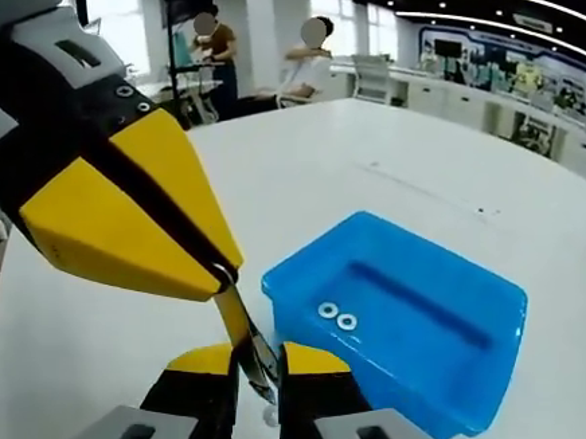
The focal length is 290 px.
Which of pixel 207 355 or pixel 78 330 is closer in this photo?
pixel 207 355

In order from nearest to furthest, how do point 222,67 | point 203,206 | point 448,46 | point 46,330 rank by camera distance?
point 203,206, point 46,330, point 222,67, point 448,46

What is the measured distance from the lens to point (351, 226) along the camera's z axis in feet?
0.800

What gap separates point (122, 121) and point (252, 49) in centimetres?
417.6

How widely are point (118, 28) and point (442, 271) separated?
439.4 cm

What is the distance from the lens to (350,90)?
8.887 ft

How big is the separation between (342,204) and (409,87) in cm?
251.8

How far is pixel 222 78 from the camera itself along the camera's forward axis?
2.113 m

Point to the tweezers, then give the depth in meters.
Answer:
(242, 326), 0.077 meters

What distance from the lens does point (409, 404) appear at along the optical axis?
126mm

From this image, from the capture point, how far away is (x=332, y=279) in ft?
0.812

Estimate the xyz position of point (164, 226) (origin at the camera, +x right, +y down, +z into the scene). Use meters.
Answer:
(-0.029, 0.002, 0.060)

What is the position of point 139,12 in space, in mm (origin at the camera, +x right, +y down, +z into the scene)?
(-2083, -2927, 2746)

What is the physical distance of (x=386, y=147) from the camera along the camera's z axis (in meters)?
0.563

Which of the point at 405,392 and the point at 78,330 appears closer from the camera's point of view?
the point at 405,392

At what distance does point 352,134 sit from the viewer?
0.627 m

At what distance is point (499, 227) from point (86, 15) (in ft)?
3.551

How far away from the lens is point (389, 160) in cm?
49.8

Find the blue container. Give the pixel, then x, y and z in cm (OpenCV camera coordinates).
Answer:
[401,333], at (8.8, 9.1, 20.1)
